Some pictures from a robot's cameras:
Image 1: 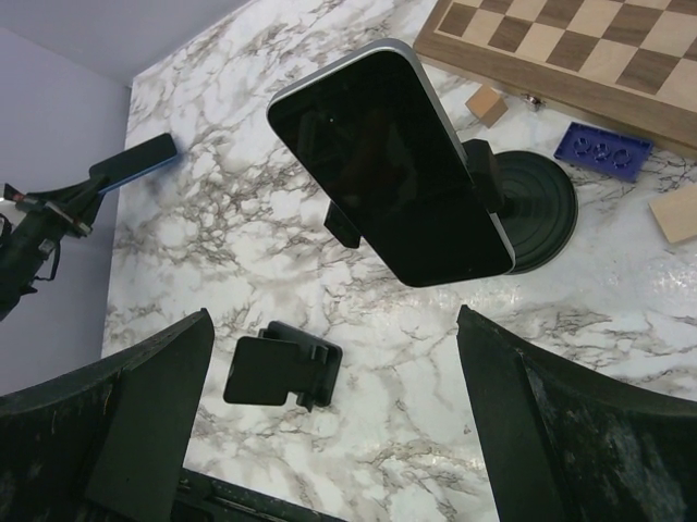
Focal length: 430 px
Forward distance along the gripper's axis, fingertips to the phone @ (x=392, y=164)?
7.6 cm
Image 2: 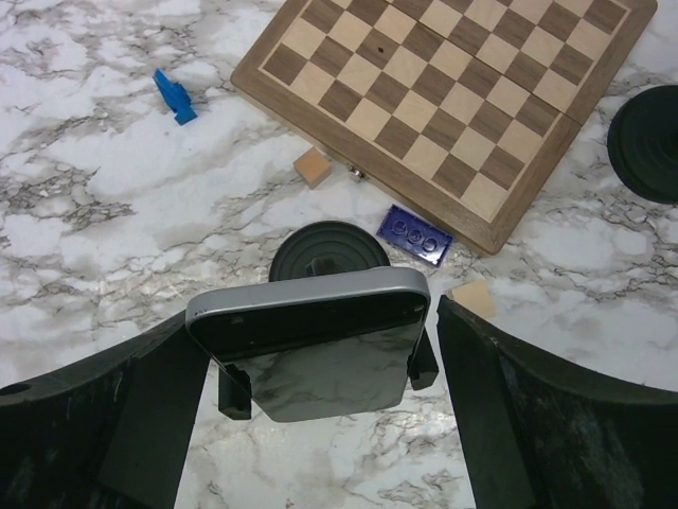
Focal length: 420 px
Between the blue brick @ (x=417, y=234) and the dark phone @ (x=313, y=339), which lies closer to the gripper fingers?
the dark phone
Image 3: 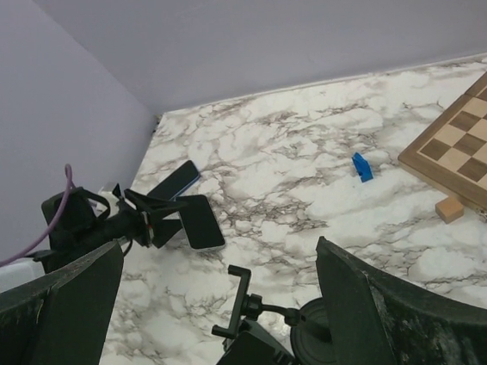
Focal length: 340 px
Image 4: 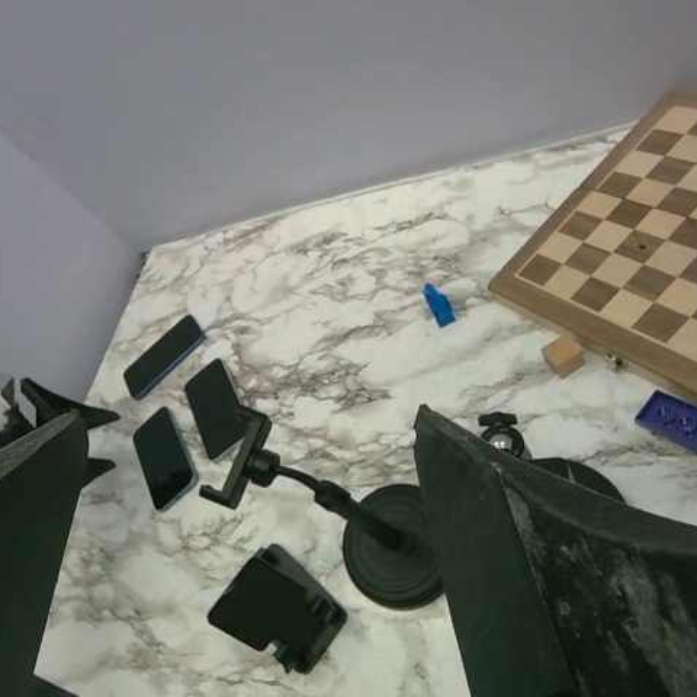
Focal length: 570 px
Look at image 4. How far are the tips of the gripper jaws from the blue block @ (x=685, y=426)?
44.4 cm
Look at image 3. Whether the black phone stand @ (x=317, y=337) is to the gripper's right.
yep
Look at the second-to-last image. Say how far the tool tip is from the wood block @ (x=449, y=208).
43.2 cm
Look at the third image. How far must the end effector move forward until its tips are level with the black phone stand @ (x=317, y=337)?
8.3 cm
